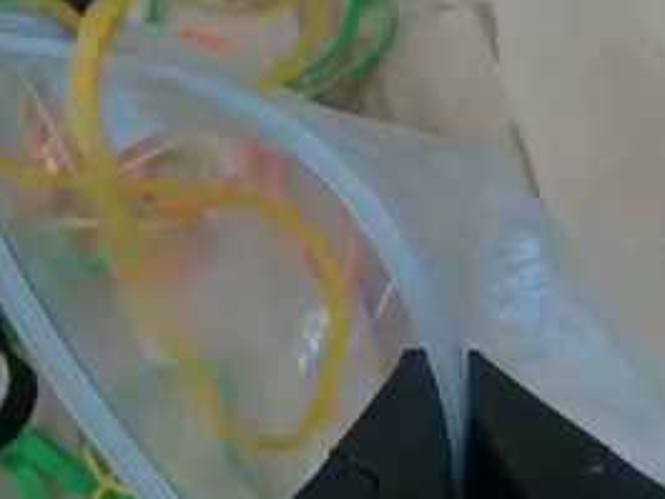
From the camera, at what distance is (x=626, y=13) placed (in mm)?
249

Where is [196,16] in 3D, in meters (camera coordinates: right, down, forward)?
(-0.047, -0.082, 0.287)

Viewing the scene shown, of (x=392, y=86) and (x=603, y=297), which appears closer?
(x=603, y=297)

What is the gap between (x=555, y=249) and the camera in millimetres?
228

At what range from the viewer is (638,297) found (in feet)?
0.717

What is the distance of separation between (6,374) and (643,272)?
0.626 ft

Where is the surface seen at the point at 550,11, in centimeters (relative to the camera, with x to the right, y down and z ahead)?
(7.0, -7.6, 25.6)

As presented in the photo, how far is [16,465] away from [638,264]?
0.186m

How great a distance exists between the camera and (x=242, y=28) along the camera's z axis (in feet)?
0.921

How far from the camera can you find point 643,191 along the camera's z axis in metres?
0.228

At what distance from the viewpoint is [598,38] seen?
248 mm

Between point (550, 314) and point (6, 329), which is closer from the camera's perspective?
point (550, 314)

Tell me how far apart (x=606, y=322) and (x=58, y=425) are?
0.522 feet

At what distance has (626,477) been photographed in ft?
0.226

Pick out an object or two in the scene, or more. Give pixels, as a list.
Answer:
- clear zip bag (332, 274)

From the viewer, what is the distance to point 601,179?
0.233 m

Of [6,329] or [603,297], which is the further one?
[6,329]

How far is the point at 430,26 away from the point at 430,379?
0.193 m
